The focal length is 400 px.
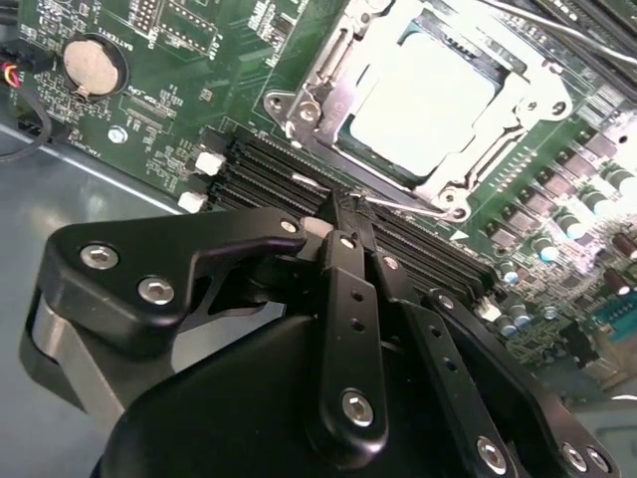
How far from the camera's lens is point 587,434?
0.086 metres

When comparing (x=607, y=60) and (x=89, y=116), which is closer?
(x=607, y=60)

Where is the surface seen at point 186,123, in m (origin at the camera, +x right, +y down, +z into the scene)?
(-0.054, -0.047, 0.162)

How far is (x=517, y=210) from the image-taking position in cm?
17.1

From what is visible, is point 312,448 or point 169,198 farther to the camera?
point 169,198

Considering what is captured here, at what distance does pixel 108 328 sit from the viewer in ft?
0.216

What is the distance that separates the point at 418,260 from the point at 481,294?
0.115 ft

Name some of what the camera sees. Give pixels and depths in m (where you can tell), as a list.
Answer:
- green motherboard [199, 89]: 0.154 m
- thin wire lever [412, 210]
- cpu cover [324, 71]: 0.142 m

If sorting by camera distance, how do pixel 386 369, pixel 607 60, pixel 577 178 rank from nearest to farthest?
1. pixel 386 369
2. pixel 607 60
3. pixel 577 178

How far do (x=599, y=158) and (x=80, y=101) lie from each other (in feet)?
0.693

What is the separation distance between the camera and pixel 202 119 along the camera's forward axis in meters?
0.161

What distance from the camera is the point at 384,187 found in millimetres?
173

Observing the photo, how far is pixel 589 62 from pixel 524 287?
10.8cm

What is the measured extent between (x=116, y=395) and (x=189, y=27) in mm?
130

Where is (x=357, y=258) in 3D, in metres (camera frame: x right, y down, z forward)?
(0.012, 0.006, 0.116)

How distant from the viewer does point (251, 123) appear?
16.1 centimetres

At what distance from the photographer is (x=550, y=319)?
0.699 ft

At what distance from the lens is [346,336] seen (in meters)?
0.078
